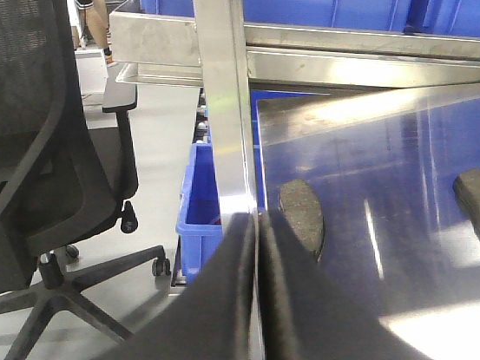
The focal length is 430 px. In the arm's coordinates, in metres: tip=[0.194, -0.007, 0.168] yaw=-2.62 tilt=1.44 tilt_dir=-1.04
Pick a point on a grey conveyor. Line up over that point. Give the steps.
Grey conveyor: at (382, 156)
Going straight down, the gripper lands: below the image
Offset right in the image ≈ 0.129 m
Offset up in the image ≈ 0.290 m
Image right, in the arm's axes = (cos(yaw), sin(yaw)) = (cos(-2.62), sin(-2.62)) = (-0.867, -0.498)
Image up, in the arm's axes = (-sin(yaw), cos(yaw)) = (0.498, -0.867)
Move = offset right · image right + offset up · image up = 0.129 · (-0.867, -0.498) + 0.290 · (0.498, -0.867) = (0.033, -0.316) m
New position = tip + move = (0.194, -0.007) + (0.033, -0.316) = (0.227, -0.323) m
Distance to move = √(0.033² + (-0.316)²) = 0.318 m
Lined up before the move (within 0.02 m)? 0.318 ≥ 0.02, so no
